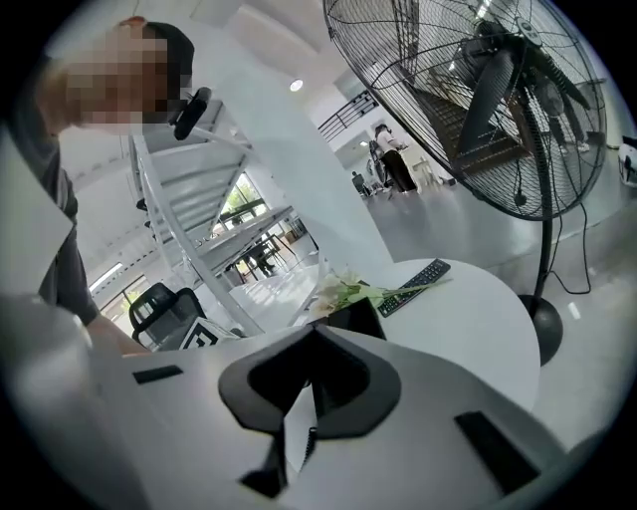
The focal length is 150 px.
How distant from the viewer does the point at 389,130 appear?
7.261ft

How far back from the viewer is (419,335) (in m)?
0.200

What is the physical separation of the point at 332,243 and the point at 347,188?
0.245 meters

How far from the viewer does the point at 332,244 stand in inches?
26.22

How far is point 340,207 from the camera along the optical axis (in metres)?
0.589

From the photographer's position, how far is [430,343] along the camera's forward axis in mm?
178

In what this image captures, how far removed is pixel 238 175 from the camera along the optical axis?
2.950 feet

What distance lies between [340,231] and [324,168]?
0.265 m

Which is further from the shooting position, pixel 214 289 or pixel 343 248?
pixel 343 248

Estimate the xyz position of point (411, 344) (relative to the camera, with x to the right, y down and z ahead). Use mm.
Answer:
(150, 148, 196)

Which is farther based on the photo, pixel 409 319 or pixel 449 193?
pixel 449 193

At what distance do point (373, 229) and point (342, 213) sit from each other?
0.576ft

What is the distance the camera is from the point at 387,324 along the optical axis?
0.253 m

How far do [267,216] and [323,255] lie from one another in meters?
0.321

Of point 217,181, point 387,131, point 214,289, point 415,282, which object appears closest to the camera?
point 415,282

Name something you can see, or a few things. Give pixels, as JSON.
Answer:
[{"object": "large fan", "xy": [468, 90]}]

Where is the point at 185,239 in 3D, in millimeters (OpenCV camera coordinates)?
(-379, -36, 343)

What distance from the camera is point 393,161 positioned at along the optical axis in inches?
93.97
